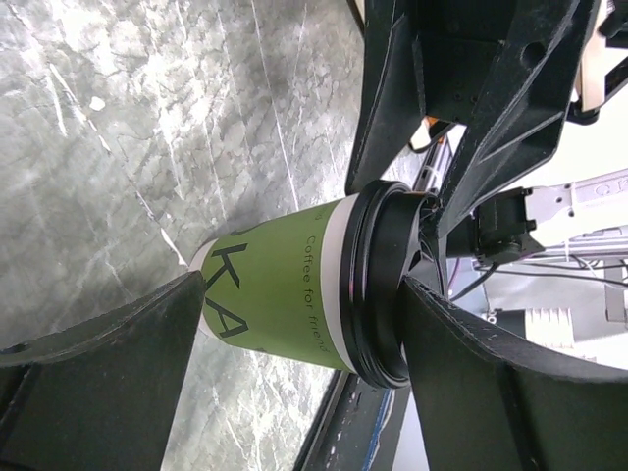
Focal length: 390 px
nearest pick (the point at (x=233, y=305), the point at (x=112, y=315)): point at (x=112, y=315)
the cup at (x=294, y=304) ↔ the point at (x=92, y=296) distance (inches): 3
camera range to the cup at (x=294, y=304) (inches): 6
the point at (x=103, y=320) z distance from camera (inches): 4
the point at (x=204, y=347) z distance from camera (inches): 8
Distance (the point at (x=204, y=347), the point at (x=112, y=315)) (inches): 5
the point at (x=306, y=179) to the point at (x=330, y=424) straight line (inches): 8
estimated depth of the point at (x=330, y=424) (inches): 12
